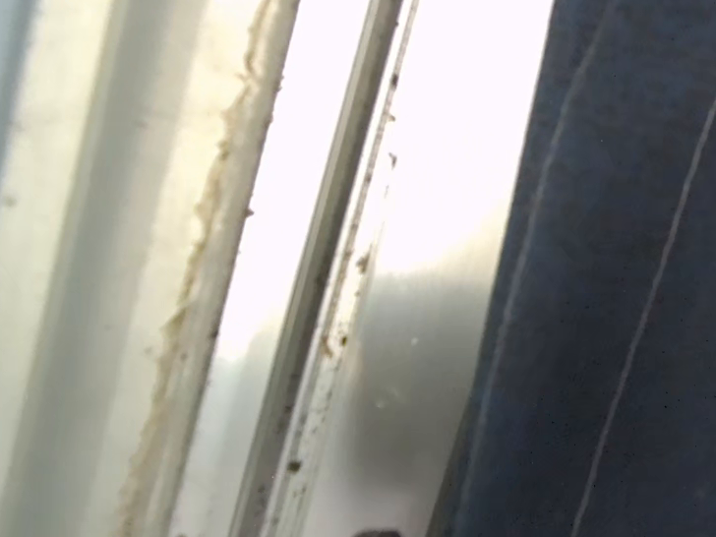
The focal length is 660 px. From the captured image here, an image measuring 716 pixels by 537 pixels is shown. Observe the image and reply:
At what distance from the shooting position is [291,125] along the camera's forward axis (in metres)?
0.108

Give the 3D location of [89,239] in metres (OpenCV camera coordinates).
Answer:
(-0.036, -0.005, 0.115)

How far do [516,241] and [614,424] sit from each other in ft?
0.121

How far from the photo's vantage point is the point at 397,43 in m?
0.103

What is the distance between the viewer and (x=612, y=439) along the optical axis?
115mm

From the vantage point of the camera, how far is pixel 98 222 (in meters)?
0.114

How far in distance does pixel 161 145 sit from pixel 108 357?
1.22 inches

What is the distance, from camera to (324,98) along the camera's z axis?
0.106 meters

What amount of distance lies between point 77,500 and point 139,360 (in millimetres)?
22

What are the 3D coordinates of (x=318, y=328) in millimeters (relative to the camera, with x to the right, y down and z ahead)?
(-5, 9, 115)

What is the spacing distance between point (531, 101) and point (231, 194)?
47mm

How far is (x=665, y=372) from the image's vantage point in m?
0.110

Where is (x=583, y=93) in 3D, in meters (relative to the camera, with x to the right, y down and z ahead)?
(0.035, -0.026, 0.099)

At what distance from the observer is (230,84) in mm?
107

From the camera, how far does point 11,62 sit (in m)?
0.109

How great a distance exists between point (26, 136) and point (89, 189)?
10mm

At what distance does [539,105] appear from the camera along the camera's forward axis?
0.331ft

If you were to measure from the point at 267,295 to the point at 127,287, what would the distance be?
1.9cm
